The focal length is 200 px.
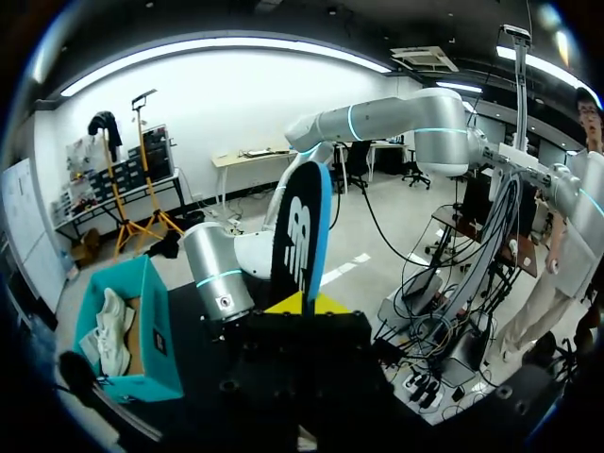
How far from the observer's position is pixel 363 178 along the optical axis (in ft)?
12.38

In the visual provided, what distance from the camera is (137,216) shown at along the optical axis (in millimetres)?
2265

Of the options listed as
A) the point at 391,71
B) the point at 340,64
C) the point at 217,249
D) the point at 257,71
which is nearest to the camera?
the point at 217,249

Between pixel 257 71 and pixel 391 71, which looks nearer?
pixel 257 71

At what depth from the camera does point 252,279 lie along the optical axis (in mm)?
618

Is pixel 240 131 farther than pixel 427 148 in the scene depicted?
Yes

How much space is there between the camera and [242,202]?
305.0cm

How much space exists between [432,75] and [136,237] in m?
6.57

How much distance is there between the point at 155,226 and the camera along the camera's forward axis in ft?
7.35

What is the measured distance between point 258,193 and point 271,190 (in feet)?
0.85

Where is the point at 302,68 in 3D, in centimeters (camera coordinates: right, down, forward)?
(-5.9, -263.5, 265.0)

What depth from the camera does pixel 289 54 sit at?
2.41m

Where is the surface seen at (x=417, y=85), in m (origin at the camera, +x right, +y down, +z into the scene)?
(2.844, -3.495, 3.560)

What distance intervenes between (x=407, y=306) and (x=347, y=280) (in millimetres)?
716

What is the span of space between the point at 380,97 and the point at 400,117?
466.3 centimetres

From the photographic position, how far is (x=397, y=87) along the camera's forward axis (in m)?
3.63

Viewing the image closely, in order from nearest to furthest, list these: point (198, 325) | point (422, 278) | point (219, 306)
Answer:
point (219, 306) < point (198, 325) < point (422, 278)

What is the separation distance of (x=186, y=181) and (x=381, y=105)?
2.98 meters

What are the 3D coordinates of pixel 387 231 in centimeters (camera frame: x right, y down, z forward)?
(97.7, 10.8, 224.9)

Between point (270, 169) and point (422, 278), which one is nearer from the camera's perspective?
point (422, 278)

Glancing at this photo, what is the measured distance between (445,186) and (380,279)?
3.77m

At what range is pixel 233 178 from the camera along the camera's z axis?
304.0cm

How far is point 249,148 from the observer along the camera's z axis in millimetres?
2872
